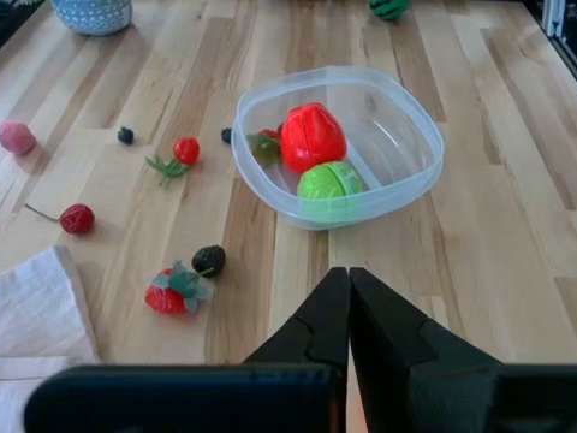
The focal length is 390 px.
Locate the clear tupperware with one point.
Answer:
(414, 168)

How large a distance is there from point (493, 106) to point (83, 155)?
0.45 meters

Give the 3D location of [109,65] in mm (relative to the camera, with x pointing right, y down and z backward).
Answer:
(-217, -185, -493)

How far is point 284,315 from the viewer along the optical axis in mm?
286

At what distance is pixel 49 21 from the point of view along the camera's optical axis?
1.847 feet

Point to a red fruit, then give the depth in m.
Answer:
(310,136), 0.328 m

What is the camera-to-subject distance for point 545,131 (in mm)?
406

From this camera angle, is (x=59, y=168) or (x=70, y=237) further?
(x=59, y=168)

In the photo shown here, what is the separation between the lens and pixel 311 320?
7.2 cm

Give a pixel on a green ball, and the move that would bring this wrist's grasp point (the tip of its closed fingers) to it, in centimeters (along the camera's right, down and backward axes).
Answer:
[328,182], offset (1.3, -4.7, -19.2)

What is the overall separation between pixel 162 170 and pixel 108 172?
0.05 m

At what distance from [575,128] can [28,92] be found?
2.027 feet

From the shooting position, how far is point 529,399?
3.4cm

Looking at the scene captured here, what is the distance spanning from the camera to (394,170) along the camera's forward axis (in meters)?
0.37

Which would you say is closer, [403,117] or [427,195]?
[427,195]

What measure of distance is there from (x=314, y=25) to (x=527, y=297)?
451 mm

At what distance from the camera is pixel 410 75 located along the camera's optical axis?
0.48 m

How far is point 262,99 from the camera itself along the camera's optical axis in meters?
0.42

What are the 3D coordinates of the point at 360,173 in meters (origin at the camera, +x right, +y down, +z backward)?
(0.069, -0.041, -0.369)

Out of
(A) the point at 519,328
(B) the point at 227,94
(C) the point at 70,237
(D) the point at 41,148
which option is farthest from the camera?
(B) the point at 227,94
